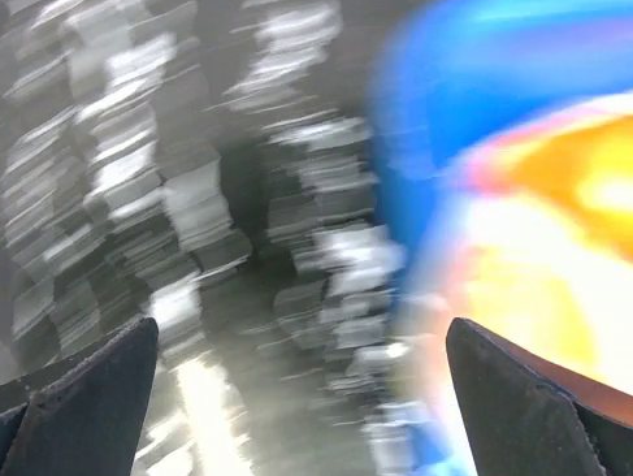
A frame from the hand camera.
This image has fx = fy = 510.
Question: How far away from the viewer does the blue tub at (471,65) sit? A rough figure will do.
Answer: 22 cm

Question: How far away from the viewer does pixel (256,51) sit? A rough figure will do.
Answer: 33 cm

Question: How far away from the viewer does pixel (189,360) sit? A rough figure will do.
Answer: 33 cm

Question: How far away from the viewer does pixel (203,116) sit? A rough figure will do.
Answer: 33 cm

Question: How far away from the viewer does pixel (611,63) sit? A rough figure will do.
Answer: 24 cm

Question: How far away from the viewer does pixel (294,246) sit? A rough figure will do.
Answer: 32 cm

